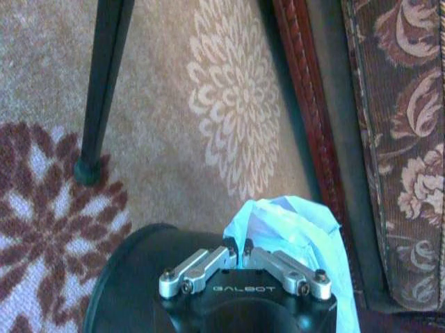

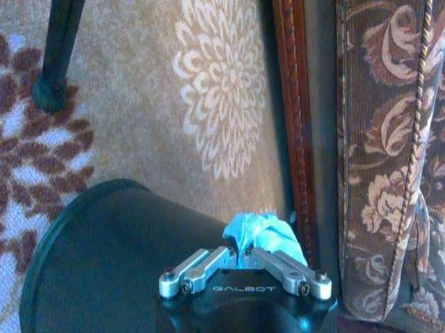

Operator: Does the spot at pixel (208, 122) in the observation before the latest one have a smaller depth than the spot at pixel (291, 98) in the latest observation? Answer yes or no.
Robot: yes
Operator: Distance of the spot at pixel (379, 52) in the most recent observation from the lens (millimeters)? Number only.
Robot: 520
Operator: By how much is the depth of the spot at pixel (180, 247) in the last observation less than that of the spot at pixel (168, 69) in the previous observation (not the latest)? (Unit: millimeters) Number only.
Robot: 207
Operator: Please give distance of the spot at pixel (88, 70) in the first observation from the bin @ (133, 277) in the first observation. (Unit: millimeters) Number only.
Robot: 227
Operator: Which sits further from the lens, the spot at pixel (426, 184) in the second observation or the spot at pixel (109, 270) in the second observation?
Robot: spot at pixel (426, 184) in the second observation
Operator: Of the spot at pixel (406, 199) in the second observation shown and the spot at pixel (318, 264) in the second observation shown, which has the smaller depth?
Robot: spot at pixel (406, 199) in the second observation shown
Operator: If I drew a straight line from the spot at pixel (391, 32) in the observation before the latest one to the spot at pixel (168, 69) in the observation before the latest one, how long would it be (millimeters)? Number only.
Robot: 491
